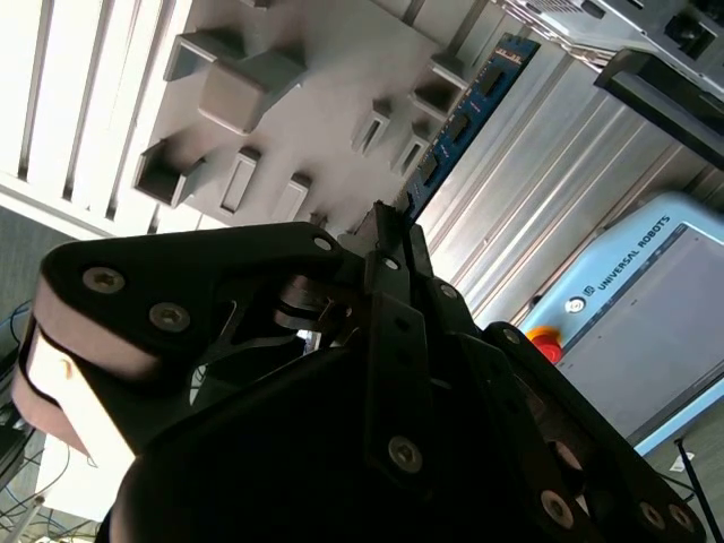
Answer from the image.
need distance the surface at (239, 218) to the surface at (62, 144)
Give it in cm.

About 16.2 centimetres.

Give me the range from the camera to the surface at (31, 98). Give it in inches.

The surface at (31, 98) sits about 14.3 inches away.

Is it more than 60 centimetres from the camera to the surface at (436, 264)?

no

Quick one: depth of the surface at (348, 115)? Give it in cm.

Roughly 35.4 centimetres from the viewpoint.

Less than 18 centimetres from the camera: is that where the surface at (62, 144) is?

no

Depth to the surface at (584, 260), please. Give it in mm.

Depth: 382 millimetres.

